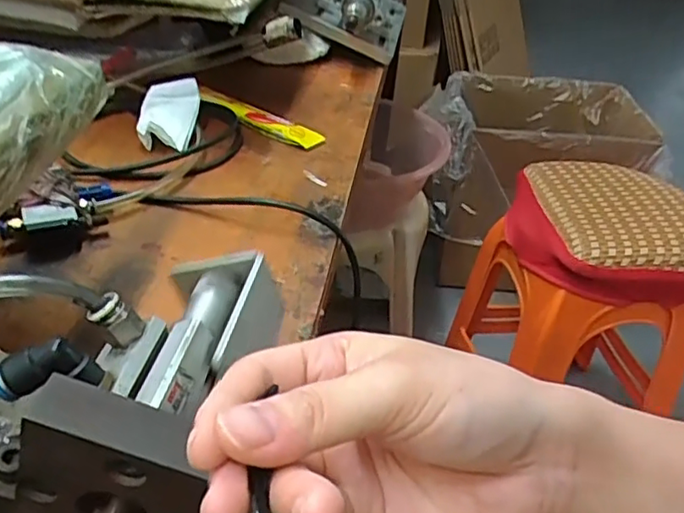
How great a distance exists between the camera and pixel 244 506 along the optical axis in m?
0.158

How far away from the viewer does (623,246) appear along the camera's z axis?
2.869 feet

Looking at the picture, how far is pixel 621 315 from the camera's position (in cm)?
92.5

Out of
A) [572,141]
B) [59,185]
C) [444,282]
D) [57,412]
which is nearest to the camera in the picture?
[57,412]

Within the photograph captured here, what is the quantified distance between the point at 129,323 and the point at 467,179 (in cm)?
119.8

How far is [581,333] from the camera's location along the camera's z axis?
970 mm

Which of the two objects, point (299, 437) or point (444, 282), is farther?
point (444, 282)

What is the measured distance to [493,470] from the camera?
195mm

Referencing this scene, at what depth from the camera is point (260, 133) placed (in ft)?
2.049

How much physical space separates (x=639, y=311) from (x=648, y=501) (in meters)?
0.786

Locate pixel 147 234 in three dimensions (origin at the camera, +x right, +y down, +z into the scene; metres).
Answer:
(-0.146, -0.016, 0.460)

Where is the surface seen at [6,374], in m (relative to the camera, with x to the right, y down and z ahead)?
(-0.115, 0.041, 0.210)

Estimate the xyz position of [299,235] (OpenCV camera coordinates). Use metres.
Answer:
(-0.034, -0.016, 0.479)

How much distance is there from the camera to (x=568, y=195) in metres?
1.005

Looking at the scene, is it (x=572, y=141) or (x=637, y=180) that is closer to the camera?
(x=637, y=180)

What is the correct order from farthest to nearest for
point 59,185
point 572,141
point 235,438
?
point 572,141, point 59,185, point 235,438

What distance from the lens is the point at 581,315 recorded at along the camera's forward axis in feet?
3.075

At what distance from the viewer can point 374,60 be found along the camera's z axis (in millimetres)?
819

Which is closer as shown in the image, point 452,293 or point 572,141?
point 572,141

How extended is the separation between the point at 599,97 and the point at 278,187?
135.6cm

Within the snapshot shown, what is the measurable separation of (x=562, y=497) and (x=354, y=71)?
0.671 m

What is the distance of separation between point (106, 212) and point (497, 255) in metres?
0.735

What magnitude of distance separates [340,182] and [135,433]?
1.225 ft
